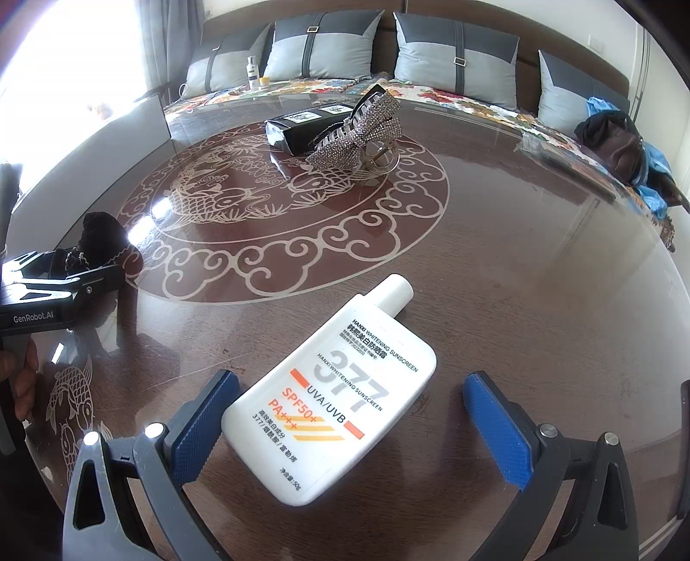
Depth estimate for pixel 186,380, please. 11.2cm.
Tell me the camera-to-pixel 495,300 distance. 14.0cm.
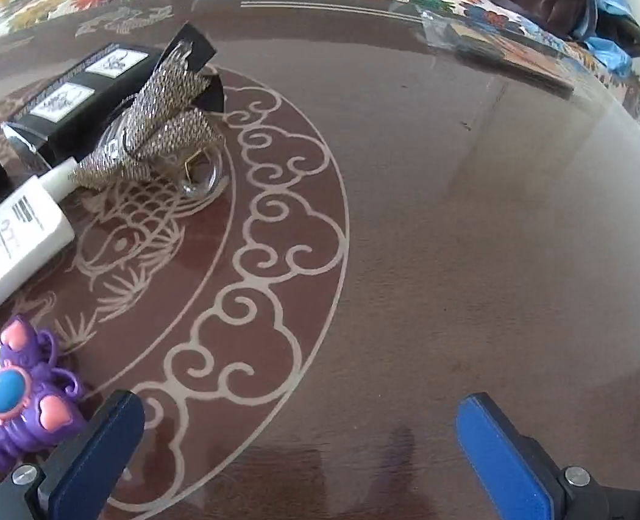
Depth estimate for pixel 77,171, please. 14.6cm.
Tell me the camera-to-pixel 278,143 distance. 20.5cm.
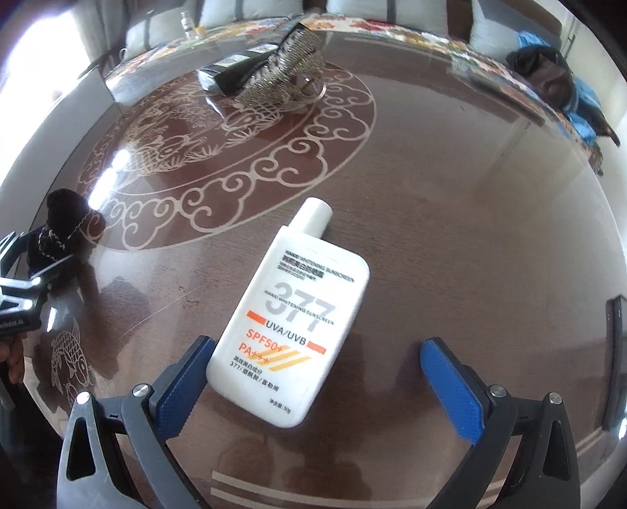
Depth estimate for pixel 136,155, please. 17.1cm.
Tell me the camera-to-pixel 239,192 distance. 14.6cm.
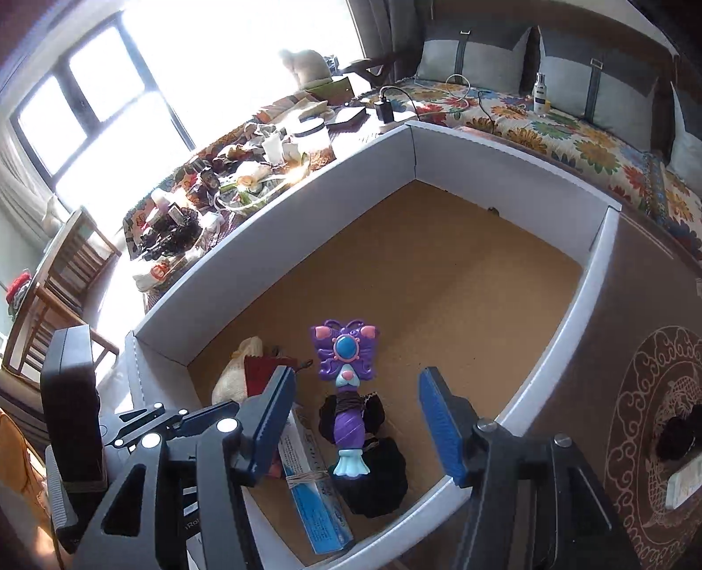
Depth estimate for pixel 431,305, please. 27.5cm.
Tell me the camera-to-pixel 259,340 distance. 28.6cm.
